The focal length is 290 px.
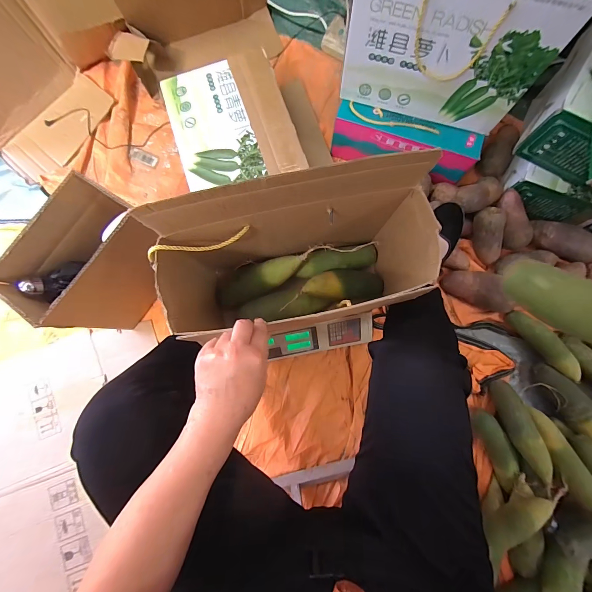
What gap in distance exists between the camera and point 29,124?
2.792 ft

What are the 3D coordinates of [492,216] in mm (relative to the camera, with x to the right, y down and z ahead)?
(450, -183, 674)

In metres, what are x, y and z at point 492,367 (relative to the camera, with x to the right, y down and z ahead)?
(0.479, 0.175, 0.717)

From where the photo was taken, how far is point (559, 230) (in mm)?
710

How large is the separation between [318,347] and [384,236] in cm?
30.7

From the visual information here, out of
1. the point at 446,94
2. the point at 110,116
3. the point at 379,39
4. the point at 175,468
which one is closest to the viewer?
the point at 175,468

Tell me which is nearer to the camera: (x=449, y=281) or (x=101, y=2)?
(x=449, y=281)

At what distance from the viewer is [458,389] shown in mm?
357

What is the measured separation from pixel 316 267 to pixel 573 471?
0.663m

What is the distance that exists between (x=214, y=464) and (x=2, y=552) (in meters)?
0.853

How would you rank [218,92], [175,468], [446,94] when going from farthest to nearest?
[218,92] → [446,94] → [175,468]

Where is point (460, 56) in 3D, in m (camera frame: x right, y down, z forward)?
(0.296, -0.432, 0.531)

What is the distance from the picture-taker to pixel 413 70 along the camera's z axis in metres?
0.583

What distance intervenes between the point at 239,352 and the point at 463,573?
356 millimetres

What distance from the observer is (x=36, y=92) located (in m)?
0.828

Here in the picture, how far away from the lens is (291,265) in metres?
0.578

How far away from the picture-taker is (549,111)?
57.7 centimetres

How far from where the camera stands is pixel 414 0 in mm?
474

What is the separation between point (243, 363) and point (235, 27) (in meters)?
1.055

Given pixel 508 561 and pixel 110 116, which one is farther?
pixel 110 116

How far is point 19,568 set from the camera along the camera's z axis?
0.693 meters

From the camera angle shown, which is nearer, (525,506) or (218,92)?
(525,506)

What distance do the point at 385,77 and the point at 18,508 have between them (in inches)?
50.52
